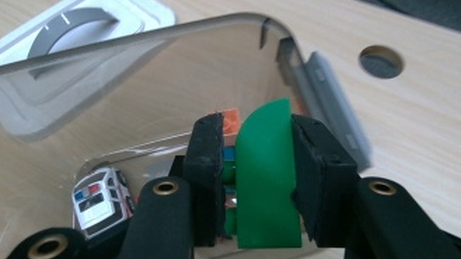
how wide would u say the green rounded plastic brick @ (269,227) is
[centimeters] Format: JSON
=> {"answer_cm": 1.7}
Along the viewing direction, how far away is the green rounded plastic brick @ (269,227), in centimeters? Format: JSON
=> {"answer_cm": 8.5}
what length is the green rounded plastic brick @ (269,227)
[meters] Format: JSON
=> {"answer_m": 0.042}
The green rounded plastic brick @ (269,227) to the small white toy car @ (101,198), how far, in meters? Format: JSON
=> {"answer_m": 0.204}
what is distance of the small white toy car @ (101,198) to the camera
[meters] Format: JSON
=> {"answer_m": 0.249}
